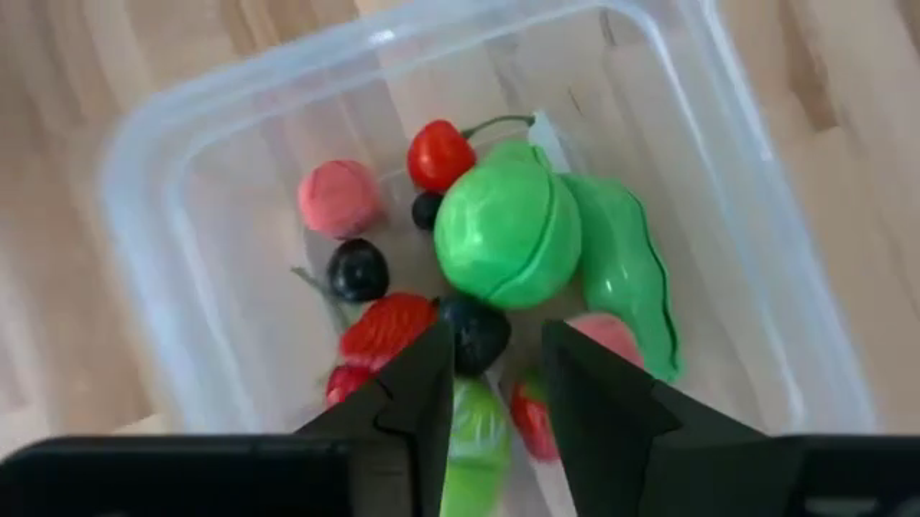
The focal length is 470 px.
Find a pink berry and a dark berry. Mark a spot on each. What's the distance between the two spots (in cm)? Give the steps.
Pink berry: pixel (338, 196), depth ≈ 16.2 cm
Dark berry: pixel (475, 333), depth ≈ 15.8 cm
Difference in the image plane ≈ 6.7 cm
Depth difference = 16.2 - 15.8 = 0.4 cm
Total distance = √(difference in the image plane² + depth difference²) = √(6.7² + 0.4²) = 6.7 cm
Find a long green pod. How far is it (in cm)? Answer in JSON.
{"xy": [626, 280], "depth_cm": 15.2}
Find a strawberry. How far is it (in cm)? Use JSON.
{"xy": [385, 326], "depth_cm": 15.8}
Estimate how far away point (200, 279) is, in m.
0.180
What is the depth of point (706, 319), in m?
0.189
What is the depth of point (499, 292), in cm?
14.8
